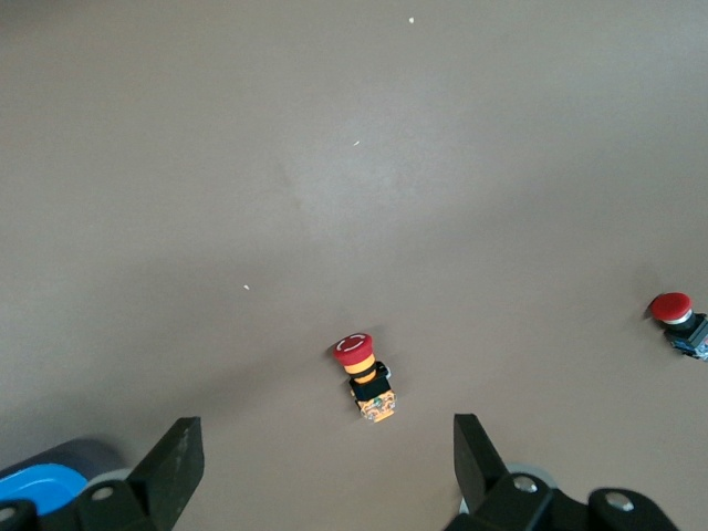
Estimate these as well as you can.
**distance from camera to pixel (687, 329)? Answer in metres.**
0.46 metres

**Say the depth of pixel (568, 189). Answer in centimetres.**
45 centimetres

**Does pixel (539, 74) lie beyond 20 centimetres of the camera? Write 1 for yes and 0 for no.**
1

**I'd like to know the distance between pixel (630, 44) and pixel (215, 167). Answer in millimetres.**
446 millimetres

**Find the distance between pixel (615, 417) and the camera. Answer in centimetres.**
48 centimetres

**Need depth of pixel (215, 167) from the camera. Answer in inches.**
15 inches

